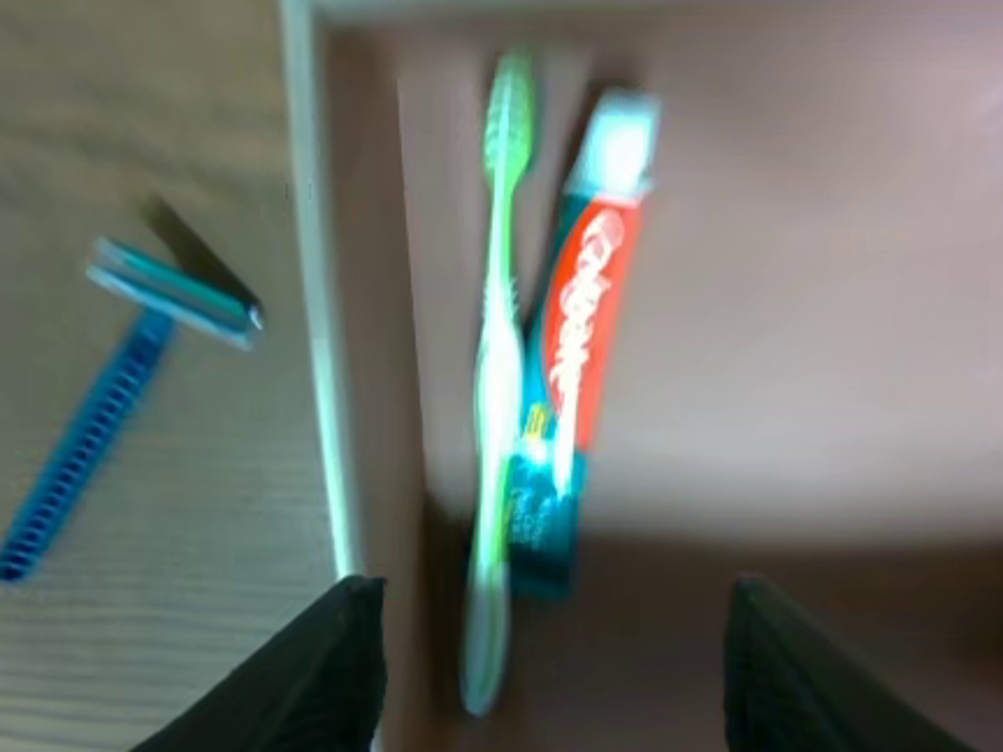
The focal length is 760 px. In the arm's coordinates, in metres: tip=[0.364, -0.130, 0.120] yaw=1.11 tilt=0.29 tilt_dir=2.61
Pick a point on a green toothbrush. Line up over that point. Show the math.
Green toothbrush: at (514, 100)
Spot straight below the gripper: (524, 407)
Error right in the image ≈ -0.002 m
Error up in the image ≈ 0.081 m
Image right, in the arm's axes = (cos(yaw), sin(yaw)) = (cos(1.11), sin(1.11)) = (0.445, 0.896)
Image up, in the arm's axes = (-sin(yaw), cos(yaw)) = (-0.896, 0.445)
Move = error right · image right + error up · image up = -0.002 · (0.445, 0.896) + 0.081 · (-0.896, 0.445) = (-0.073, 0.034) m
Goal = tip + move = (0.364, -0.130) + (-0.073, 0.034) = (0.291, -0.096) m
Length of the move = √((-0.073)² + 0.034²) = 0.081 m
Lined up before moving (within 0.02 m)? 0.081 ≥ 0.02, so no
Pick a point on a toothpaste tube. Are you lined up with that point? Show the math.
Toothpaste tube: at (569, 335)
Spot straight below the gripper: (524, 407)
Error right in the image ≈ 0.012 m
Error up in the image ≈ 0.021 m
Image right, in the arm's axes = (cos(yaw), sin(yaw)) = (cos(1.11), sin(1.11)) = (0.445, 0.896)
Image up, in the arm's axes = (-sin(yaw), cos(yaw)) = (-0.896, 0.445)
Move = error right · image right + error up · image up = 0.012 · (0.445, 0.896) + 0.021 · (-0.896, 0.445) = (-0.013, 0.020) m
Goal = tip + move = (0.364, -0.130) + (-0.013, 0.020) = (0.351, -0.110) m
Length of the move = √((-0.013)² + 0.020²) = 0.024 m
Lined up (within 0.02 m)? 0.024 ≥ 0.02, so no
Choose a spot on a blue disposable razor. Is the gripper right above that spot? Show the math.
Blue disposable razor: at (177, 300)
Spot straight below the gripper: (524, 407)
Error right in the image ≈ -0.096 m
Error up in the image ≈ 0.027 m
Image right, in the arm's axes = (cos(yaw), sin(yaw)) = (cos(1.11), sin(1.11)) = (0.445, 0.896)
Image up, in the arm's axes = (-sin(yaw), cos(yaw)) = (-0.896, 0.445)
Move = error right · image right + error up · image up = -0.096 · (0.445, 0.896) + 0.027 · (-0.896, 0.445) = (-0.067, -0.074) m
Goal = tip + move = (0.364, -0.130) + (-0.067, -0.074) = (0.297, -0.204) m
Length of the move = √((-0.067)² + (-0.074)²) = 0.100 m
Lined up (within 0.02 m)? 0.100 ≥ 0.02, so no
